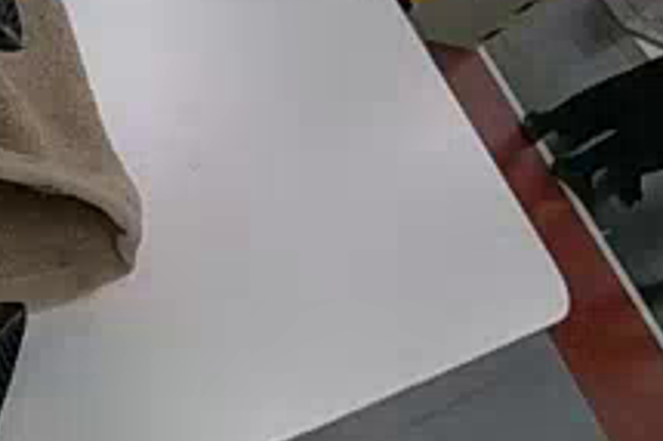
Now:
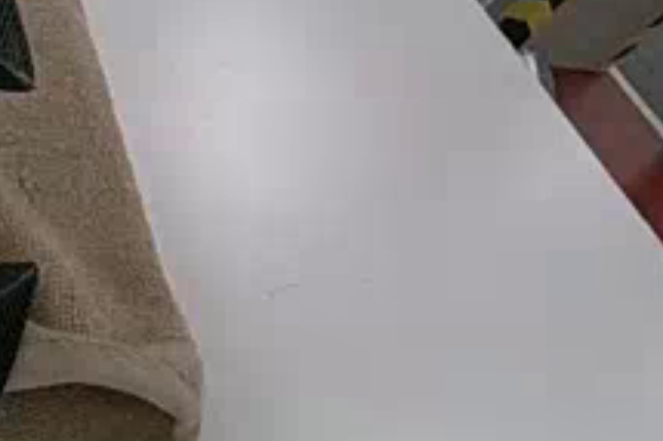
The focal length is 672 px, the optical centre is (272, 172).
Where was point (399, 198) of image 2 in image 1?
[293, 107]
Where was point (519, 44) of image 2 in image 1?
[400, 16]
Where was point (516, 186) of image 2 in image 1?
[388, 111]
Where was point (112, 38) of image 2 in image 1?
out of view
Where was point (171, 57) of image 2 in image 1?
out of view
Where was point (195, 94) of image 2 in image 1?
out of view
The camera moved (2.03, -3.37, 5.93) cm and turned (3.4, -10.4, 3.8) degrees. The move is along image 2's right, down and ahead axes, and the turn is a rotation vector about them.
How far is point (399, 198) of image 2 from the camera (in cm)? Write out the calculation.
Match in image 1: (293, 107)
Lens distortion: small
With the camera's turn undone = (293, 107) rotated by (-3.4, 10.4, -3.8) degrees = (414, 141)
Parallax in y = 141 - 198 = -57 px
Pixels from centre = 141 - 172 = -31 px
Depth = (focal length · move down - pixels from centre · move ahead) / parallax = (672 · (-3.37) - (-31) · 5.93) / (-57) = (-2264.64 - (-183.83)) / (-57) = -2080.81 / (-57) = 36.5 cm
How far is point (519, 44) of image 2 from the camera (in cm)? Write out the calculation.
Match in image 1: (400, 16)
Lens distortion: small
With the camera's turn undone = (400, 16) rotated by (-3.4, 10.4, -3.8) degrees = (520, 38)
Parallax in y = 38 - 44 = -6 px, too small to triangulate
Estimated depth ≈ 244.9 cm
